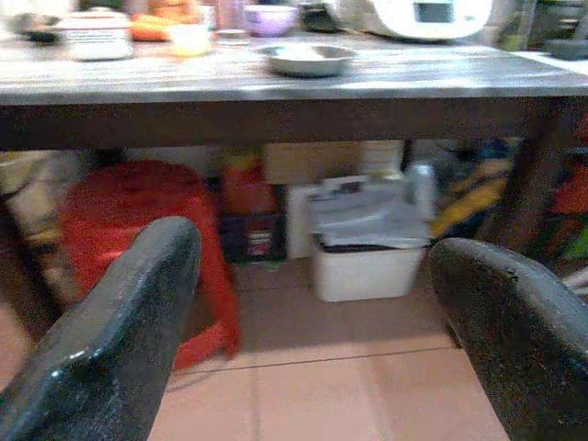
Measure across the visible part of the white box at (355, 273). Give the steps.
Actual size ≈ 30.1 cm
Endpoints: (313, 270), (414, 278)
Size in pixels = sqrt((414 - 313)^2 + (278 - 270)^2) = 101 px
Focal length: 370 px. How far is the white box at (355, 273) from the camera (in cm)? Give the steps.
Depth = focal length * actual size / size in pixels = 370 * 30.1 / 101 = 110.3 cm
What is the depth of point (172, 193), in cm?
79.2
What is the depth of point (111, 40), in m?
0.630
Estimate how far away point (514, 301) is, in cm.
7.1
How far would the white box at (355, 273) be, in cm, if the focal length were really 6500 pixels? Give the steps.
Depth = focal length * actual size / size in pixels = 6500 * 30.1 / 101 = 1937.1 cm
